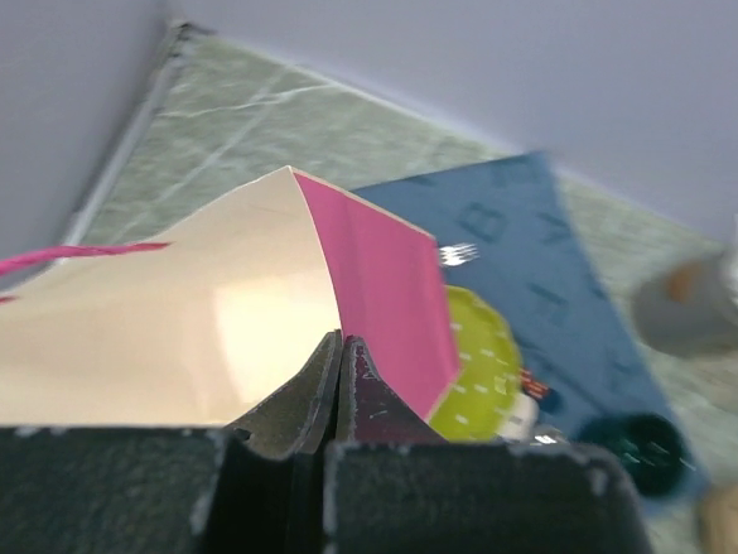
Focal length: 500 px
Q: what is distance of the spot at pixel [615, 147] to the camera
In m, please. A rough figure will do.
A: About 0.62 meters from the camera.
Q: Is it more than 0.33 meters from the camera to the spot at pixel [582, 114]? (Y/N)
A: Y
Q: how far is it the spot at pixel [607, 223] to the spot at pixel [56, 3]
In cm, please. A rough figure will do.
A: Just about 69 centimeters.
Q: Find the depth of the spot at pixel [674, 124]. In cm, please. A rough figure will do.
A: I'd say 56 centimeters.
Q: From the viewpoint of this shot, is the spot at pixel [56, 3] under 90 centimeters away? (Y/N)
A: Y
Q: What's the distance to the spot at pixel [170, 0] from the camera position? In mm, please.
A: About 643 millimeters from the camera.
